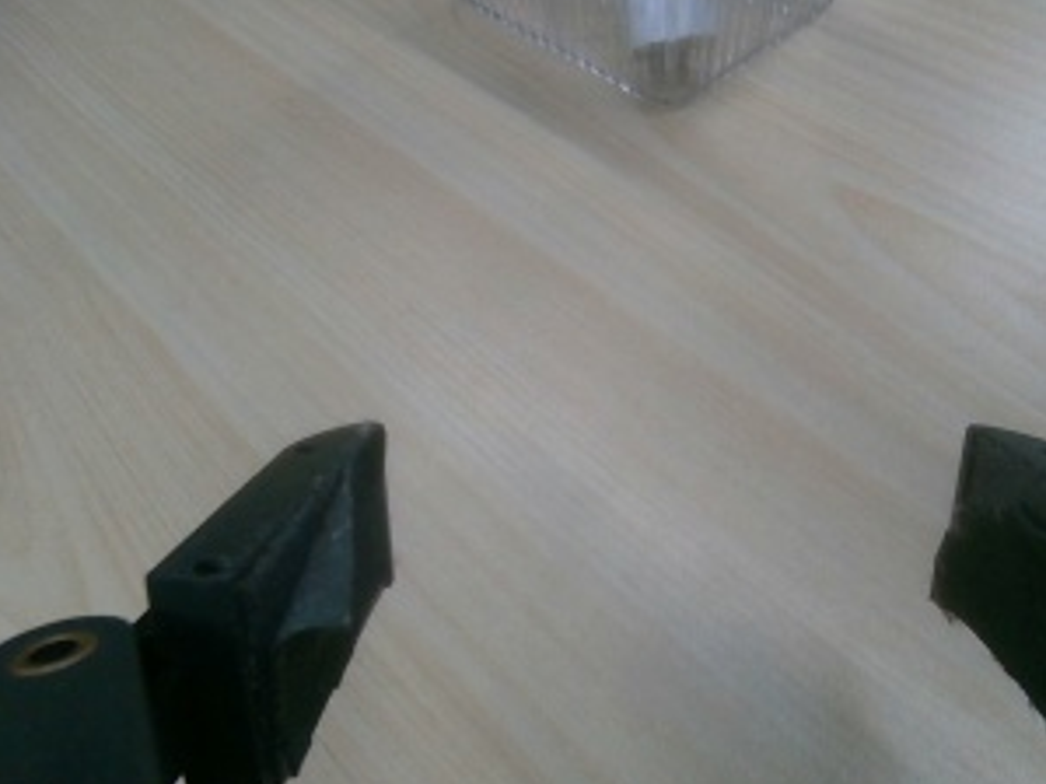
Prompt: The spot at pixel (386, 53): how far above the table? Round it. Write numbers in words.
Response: Zero inches

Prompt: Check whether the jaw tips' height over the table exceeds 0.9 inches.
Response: Yes

